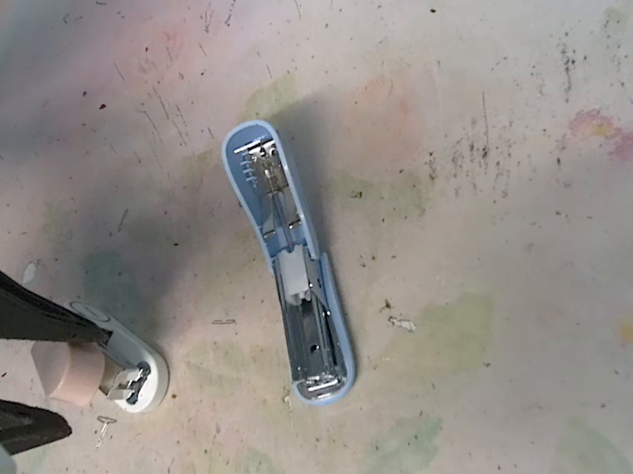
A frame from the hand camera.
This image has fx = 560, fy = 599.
camera-to-spot at pixel (481, 112) distance - 9.2 in.
camera-to-spot at pixel (499, 18) distance - 9.4 in.
camera-to-spot at pixel (29, 47) distance - 15.3 in.
camera-to-spot at pixel (352, 140) distance - 10.2 in.
camera-to-spot at pixel (561, 421) distance - 7.7 in.
camera-to-spot at pixel (333, 438) distance - 9.1 in.
true distance the spot at pixel (481, 112) to the spot at pixel (499, 18) - 1.6 in.
